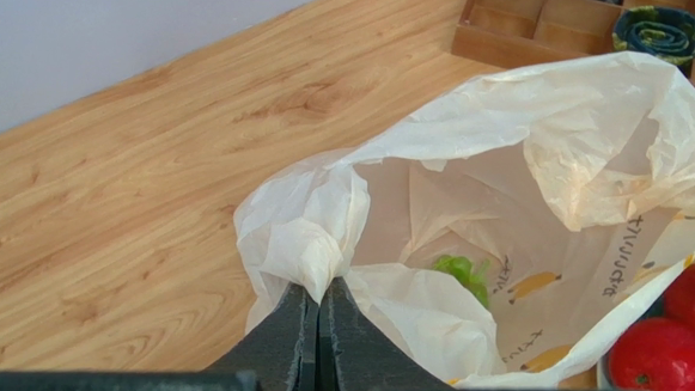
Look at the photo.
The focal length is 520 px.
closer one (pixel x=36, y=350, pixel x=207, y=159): pixel x=36, y=350
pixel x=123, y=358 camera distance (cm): 49.4
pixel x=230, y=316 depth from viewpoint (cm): 51.1
